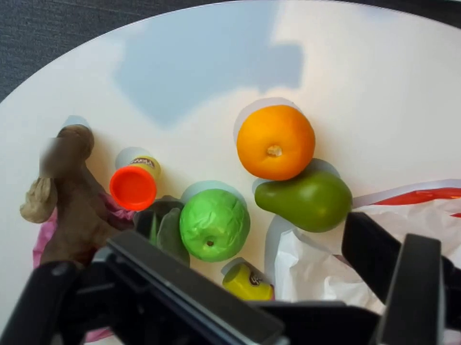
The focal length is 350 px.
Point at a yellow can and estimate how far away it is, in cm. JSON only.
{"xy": [246, 282], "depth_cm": 43.1}
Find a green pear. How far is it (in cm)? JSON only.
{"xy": [310, 201], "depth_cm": 35.0}
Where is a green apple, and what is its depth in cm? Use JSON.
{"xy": [214, 224], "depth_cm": 36.5}
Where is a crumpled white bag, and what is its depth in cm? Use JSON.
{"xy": [315, 268], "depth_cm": 39.0}
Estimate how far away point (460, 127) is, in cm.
34.9
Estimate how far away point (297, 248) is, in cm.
38.9
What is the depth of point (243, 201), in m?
0.424
